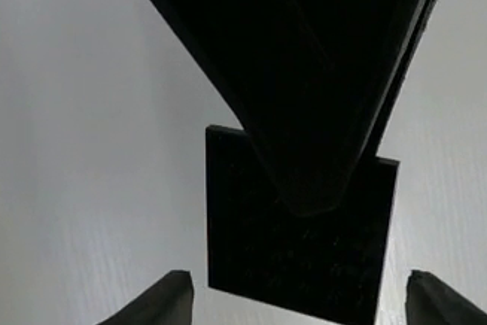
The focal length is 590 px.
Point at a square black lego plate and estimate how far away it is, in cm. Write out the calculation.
Pixel: (314, 266)
Endpoints: (208, 212), (384, 246)
Apparent span = sqrt((384 - 208)^2 + (246 - 212)^2) = 179 px
Real span ≈ 4.6 cm
Distance from the camera = focal length * real span / apparent span = 590 * 4.6 / 179 = 15.2 cm
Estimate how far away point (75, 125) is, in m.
0.362
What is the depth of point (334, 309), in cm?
15.1
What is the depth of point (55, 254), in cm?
37.4
